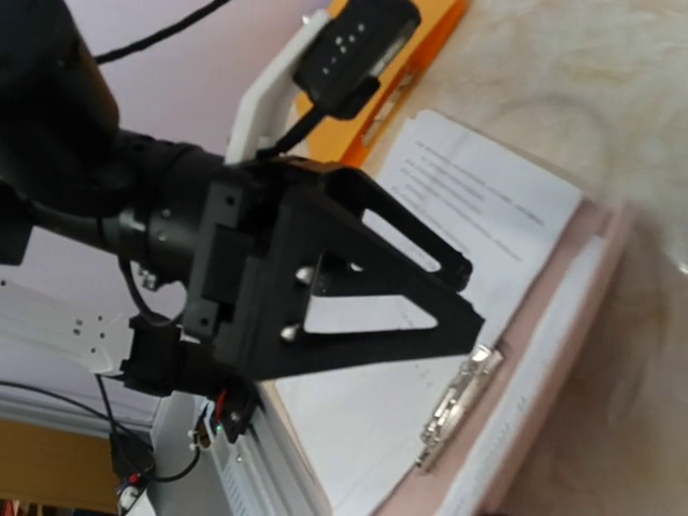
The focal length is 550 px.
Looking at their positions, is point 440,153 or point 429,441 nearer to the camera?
point 429,441

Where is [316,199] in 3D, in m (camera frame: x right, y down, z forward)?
(-0.007, -0.018, 0.168)

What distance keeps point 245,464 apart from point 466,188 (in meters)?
0.37

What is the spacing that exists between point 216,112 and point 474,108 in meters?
0.46

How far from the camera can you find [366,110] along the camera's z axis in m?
0.51

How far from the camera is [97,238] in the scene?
21.9 centimetres

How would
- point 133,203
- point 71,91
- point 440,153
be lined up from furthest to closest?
point 440,153 → point 133,203 → point 71,91

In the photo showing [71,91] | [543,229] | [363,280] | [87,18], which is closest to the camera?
[71,91]

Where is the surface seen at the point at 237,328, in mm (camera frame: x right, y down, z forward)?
(-32, 22, 173)

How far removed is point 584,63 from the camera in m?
0.33

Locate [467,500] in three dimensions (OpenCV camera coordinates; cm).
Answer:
(7.6, 14.3, 30.5)

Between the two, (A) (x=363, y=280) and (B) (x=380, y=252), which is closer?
(B) (x=380, y=252)

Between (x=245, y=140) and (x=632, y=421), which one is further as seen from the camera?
(x=632, y=421)

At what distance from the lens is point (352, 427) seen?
428 mm

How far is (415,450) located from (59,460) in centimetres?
153.7

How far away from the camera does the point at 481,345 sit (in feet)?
1.11

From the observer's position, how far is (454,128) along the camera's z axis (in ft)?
1.40

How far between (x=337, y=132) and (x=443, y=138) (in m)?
0.15

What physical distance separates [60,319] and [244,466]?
245mm

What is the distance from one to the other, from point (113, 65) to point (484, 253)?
1.907 feet

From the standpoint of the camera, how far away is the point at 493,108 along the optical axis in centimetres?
39.3

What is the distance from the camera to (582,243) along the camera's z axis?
296 millimetres

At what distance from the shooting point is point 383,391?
0.41 meters
